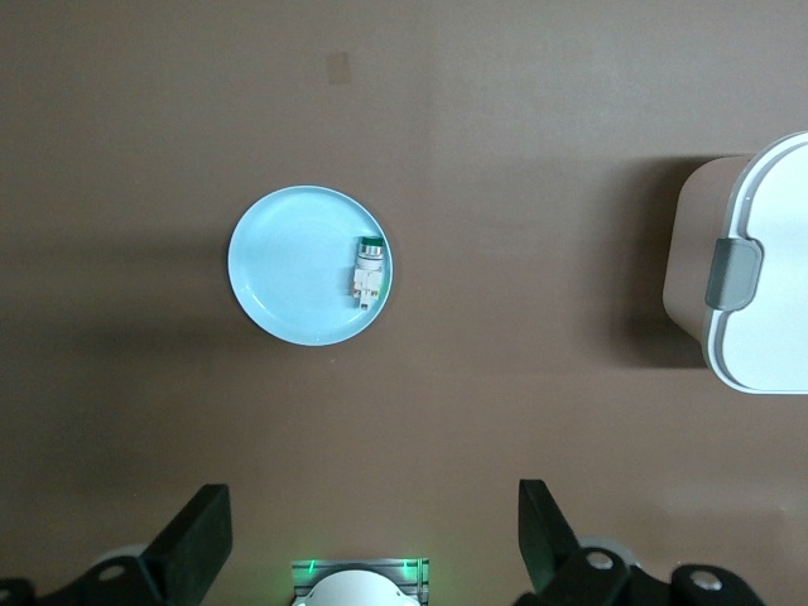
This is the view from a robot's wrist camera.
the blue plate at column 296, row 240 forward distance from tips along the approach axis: 40.3 centimeters
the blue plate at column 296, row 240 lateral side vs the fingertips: left
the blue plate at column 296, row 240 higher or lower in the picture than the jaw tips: higher
